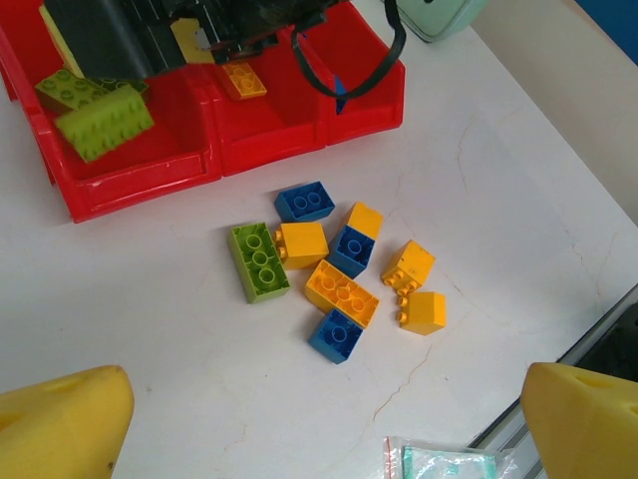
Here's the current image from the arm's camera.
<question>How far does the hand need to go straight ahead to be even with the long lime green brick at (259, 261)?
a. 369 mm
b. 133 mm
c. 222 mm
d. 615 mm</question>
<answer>c</answer>
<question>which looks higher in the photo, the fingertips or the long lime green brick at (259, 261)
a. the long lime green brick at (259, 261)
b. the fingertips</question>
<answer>a</answer>
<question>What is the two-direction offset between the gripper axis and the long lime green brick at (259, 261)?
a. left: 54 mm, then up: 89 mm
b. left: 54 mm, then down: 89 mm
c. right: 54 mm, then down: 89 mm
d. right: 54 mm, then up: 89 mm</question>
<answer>b</answer>
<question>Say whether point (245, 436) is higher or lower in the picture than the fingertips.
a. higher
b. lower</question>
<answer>b</answer>
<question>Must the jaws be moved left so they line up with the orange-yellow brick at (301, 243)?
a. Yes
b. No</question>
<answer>a</answer>
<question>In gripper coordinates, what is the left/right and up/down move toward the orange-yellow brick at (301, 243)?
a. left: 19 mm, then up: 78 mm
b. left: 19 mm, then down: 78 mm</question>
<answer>b</answer>
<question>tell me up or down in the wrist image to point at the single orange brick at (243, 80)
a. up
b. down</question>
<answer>a</answer>
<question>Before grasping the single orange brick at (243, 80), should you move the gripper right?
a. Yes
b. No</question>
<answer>b</answer>
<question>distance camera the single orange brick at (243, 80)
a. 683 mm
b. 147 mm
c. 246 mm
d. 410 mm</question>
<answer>d</answer>
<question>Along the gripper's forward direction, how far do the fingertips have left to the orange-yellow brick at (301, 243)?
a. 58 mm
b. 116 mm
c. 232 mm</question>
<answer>c</answer>
